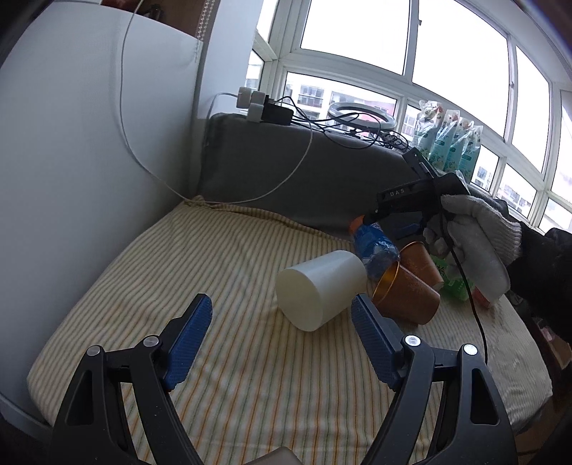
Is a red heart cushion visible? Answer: no
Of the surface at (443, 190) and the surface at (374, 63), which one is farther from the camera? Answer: the surface at (374, 63)
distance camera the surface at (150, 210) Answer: about 38.9 centimetres
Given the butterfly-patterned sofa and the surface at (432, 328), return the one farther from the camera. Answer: not visible
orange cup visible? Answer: yes
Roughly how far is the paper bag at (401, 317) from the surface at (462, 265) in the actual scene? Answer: not found
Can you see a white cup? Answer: yes
